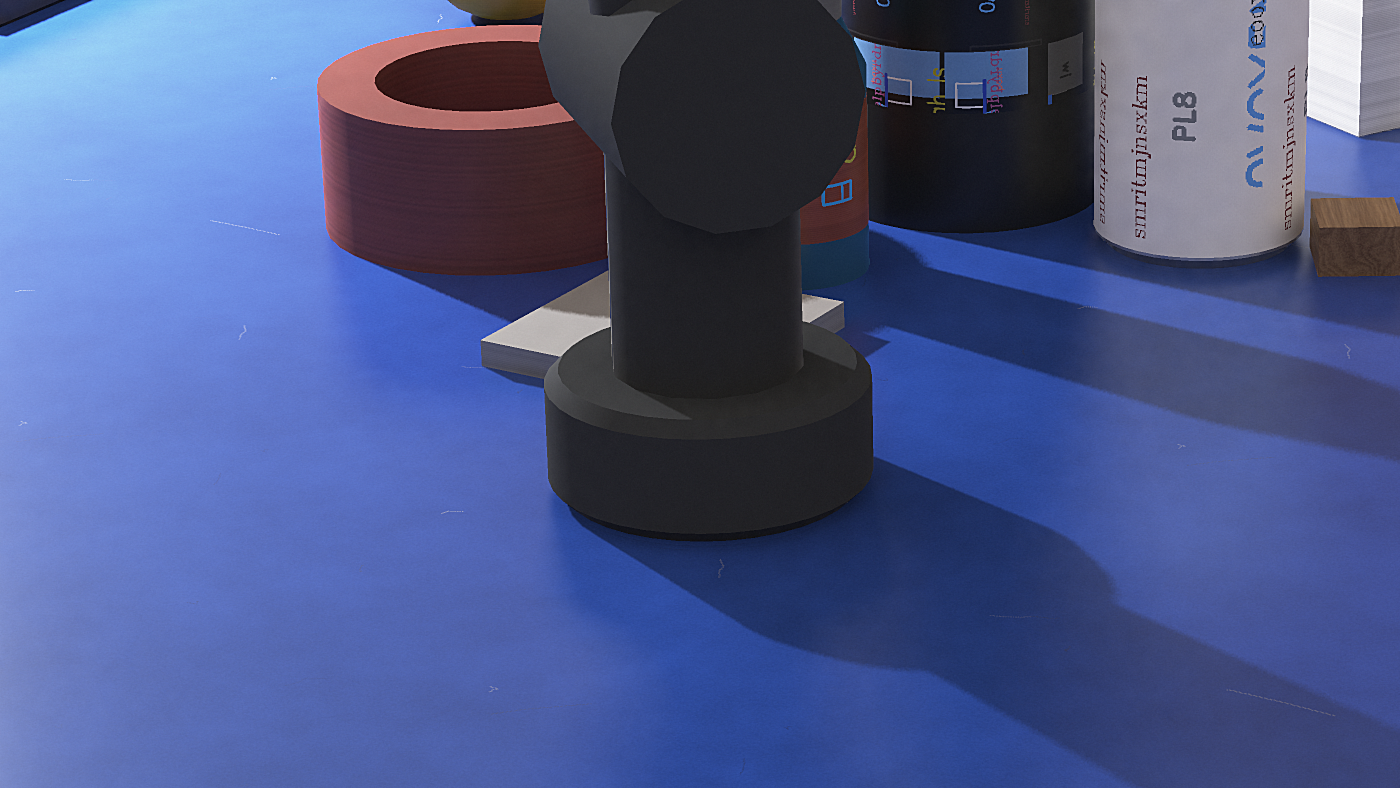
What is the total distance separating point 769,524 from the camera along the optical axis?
43.57 inches

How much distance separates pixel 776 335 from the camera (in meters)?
1.113

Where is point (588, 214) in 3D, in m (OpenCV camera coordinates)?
(-0.035, -0.056, 1.310)

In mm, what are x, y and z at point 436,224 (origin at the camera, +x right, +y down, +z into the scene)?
(-82, -53, 1304)

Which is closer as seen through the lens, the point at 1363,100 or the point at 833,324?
the point at 833,324

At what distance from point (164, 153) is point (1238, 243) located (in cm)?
38.0

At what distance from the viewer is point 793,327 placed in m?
1.120

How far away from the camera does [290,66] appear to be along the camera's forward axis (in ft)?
4.992

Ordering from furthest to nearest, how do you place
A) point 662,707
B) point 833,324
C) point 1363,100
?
point 1363,100 → point 833,324 → point 662,707

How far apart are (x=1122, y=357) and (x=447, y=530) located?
0.224 meters

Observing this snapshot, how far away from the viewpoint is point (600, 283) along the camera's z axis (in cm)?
127.4

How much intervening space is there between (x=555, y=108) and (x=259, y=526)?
231 mm

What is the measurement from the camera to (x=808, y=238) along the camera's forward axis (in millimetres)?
1280

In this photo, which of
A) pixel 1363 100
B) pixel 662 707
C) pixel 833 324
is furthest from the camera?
pixel 1363 100

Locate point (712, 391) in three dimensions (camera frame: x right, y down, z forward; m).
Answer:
(0.003, -0.001, 1.109)

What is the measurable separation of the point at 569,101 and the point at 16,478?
194 millimetres

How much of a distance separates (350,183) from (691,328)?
9.69 inches

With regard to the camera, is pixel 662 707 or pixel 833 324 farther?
pixel 833 324

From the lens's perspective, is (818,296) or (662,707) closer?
(662,707)

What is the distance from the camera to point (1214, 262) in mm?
1290

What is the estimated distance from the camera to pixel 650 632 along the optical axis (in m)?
1.057

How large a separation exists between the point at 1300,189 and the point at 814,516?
0.263 meters

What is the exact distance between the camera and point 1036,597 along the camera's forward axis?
1070 mm
